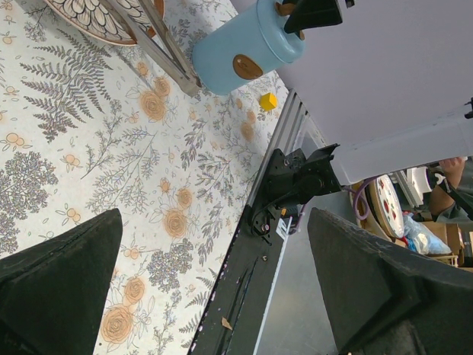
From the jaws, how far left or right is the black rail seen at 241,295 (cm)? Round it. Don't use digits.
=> Three centimetres right
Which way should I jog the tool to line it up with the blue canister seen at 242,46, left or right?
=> Right
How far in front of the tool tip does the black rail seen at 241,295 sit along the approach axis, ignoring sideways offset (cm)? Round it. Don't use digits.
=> Eleven centimetres
